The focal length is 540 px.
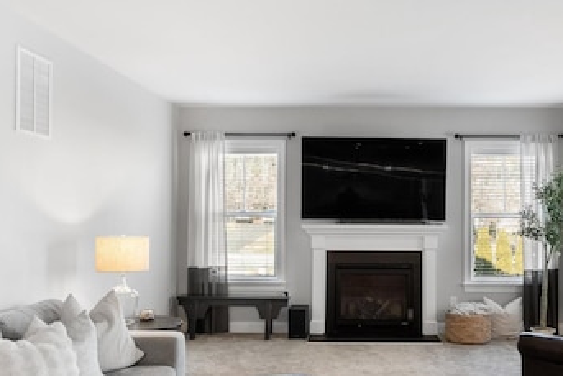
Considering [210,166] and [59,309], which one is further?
[210,166]

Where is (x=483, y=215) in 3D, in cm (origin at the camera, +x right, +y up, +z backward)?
(235, -32, -602)

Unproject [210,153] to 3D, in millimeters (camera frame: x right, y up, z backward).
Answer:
(-769, 379, -6315)

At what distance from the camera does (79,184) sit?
4.31 metres

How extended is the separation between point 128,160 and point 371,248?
8.82ft

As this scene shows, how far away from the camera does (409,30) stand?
143 inches

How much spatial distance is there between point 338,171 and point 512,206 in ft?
6.75

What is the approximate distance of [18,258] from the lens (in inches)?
140

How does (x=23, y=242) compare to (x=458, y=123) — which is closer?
(x=23, y=242)

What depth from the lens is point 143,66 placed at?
4.85 metres

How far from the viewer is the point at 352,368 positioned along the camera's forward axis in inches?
184

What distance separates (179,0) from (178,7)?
0.11 m

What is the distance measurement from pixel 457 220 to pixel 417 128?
116cm

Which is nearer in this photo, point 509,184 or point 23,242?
point 23,242

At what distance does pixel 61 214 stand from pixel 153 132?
195 cm

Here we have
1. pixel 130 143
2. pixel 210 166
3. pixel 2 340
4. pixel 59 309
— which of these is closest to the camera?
pixel 2 340

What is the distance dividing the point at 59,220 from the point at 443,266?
13.2ft

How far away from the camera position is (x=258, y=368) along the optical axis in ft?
15.6

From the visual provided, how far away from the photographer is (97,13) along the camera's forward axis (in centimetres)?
363

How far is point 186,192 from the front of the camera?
6.48m

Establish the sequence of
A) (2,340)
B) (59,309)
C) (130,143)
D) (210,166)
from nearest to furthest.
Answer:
(2,340) < (59,309) < (130,143) < (210,166)

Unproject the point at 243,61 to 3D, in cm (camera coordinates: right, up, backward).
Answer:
(-29, 102, -455)

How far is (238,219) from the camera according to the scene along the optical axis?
6.35 meters
